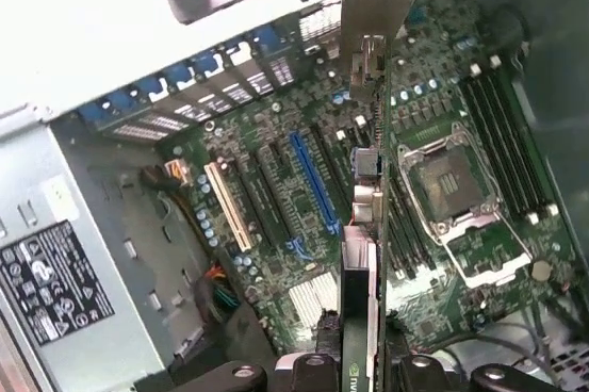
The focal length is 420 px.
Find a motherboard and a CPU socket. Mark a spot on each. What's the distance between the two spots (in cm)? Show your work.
Motherboard: pixel (479, 247), depth ≈ 40.4 cm
CPU socket: pixel (453, 190), depth ≈ 39.8 cm
Difference in the image plane ≈ 6.2 cm
Depth difference = 40.4 − 39.8 = 0.6 cm
Distance = √(difference in the image plane² + depth difference²) = √(6.2² + 0.6²) = 6.2 cm
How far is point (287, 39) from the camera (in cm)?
27.9
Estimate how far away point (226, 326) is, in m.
0.314
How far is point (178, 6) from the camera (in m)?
0.385
